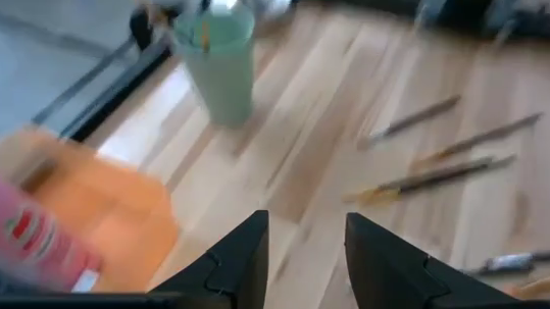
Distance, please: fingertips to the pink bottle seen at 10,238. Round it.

0.20 m

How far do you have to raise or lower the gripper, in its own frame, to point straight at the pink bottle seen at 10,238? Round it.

0.05 m down

